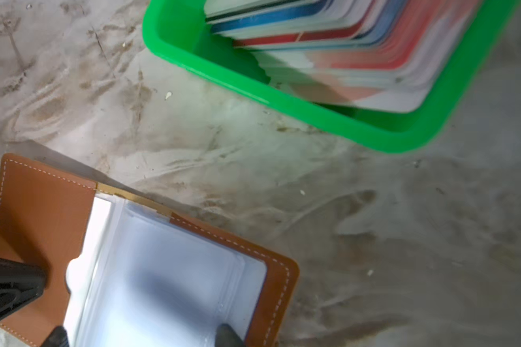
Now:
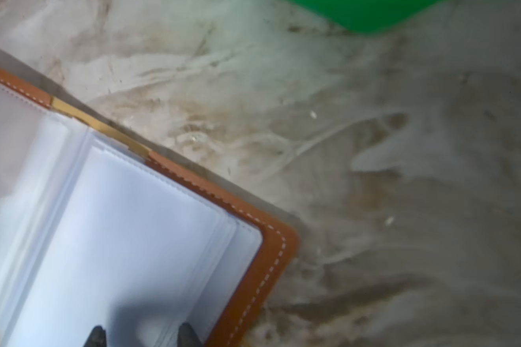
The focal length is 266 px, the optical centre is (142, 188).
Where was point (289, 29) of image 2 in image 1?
[278, 129]
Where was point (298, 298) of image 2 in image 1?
[304, 334]
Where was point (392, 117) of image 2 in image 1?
[363, 193]
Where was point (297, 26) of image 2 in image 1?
[284, 127]
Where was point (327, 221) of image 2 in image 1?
[321, 273]
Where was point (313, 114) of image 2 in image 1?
[302, 192]
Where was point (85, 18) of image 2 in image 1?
[123, 124]
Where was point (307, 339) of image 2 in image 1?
out of view
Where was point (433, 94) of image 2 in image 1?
[394, 175]
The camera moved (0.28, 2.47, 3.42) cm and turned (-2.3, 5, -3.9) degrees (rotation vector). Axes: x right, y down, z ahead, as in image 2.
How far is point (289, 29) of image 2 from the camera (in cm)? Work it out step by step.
In image 1: (278, 129)
Lens distortion: small, but non-square pixels can throw off triangulation
Estimated depth ≈ 9.0 cm
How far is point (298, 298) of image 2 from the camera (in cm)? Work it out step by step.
In image 1: (304, 334)
Lens distortion: small, but non-square pixels can throw off triangulation
Estimated depth ≈ 9.4 cm
